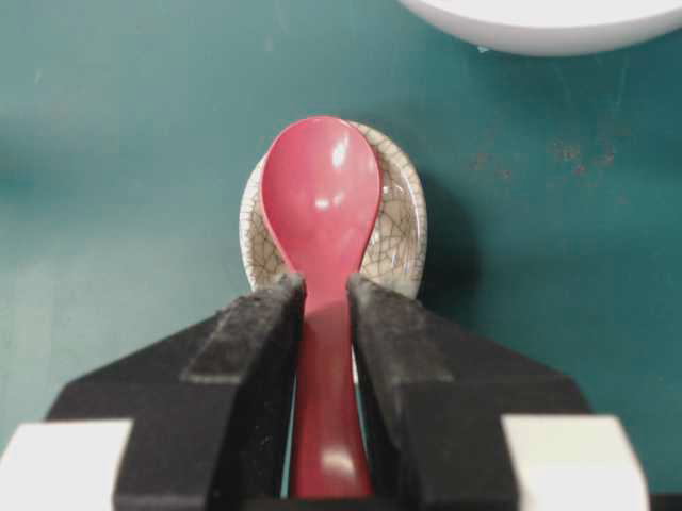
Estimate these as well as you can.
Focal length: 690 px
| the speckled dish at (x=396, y=228) camera depth | 9 inches |
| the point at (x=184, y=225) camera range | 11 inches |
| the point at (x=166, y=96) rearward offset from the point at (x=597, y=381) | 3 inches |
| farther from viewpoint the point at (x=661, y=389) vs the point at (x=102, y=116) | The point at (x=102, y=116) |
